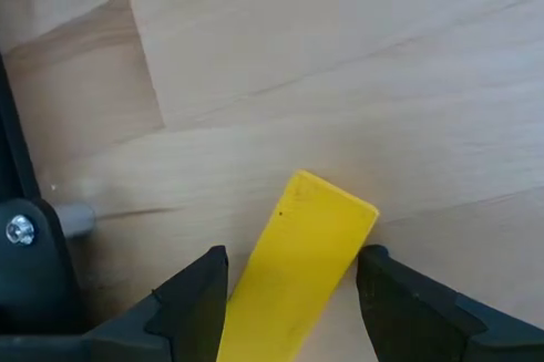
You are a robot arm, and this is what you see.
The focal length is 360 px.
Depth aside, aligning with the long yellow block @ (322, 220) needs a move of 0.8 centimeters right and 1.9 centimeters up.
